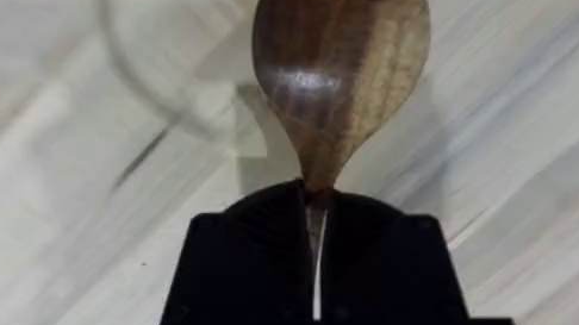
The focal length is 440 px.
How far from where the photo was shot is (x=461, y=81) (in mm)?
239

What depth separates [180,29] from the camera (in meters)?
0.217

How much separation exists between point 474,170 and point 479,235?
0.153ft

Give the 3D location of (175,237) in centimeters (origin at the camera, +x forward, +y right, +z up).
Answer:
(26.1, -6.7, -4.4)

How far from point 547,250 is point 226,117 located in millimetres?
229

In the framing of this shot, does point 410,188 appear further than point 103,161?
Yes

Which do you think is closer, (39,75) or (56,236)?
(39,75)

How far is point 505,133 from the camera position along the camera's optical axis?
0.830ft

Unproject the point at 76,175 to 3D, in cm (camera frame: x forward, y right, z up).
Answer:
(24.2, -11.5, -0.7)

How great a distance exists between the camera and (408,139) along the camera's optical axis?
250 mm

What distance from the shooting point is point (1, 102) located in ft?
0.739

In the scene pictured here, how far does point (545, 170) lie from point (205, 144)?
0.207 meters

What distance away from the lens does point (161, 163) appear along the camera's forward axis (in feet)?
0.799

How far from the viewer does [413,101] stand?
24.2 centimetres

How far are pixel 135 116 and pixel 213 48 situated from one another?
5.5 cm

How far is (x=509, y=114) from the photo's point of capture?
0.249 metres

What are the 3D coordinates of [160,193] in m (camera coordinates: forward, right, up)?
(0.250, -0.073, -0.017)

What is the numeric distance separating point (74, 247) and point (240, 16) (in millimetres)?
163

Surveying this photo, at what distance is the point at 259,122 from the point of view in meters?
0.239

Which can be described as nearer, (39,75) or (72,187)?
(39,75)

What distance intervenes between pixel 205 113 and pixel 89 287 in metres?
0.131
